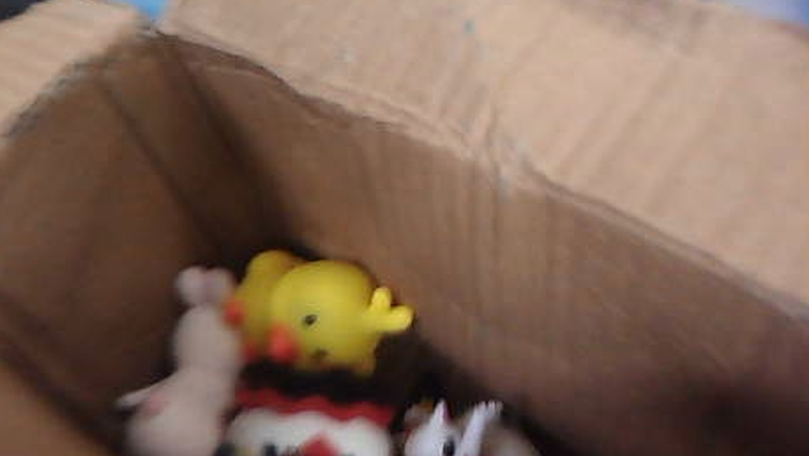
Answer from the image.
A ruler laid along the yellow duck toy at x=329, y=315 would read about 4.6 cm.
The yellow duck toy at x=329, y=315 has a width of 3.3 cm.
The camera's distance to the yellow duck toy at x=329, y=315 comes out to 25.0 cm.
